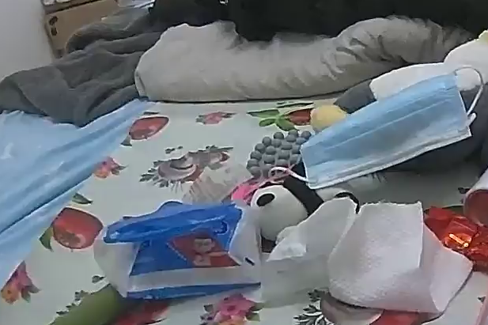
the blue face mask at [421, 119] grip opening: 6.6 centimetres
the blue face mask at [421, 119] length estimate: 17.7 centimetres
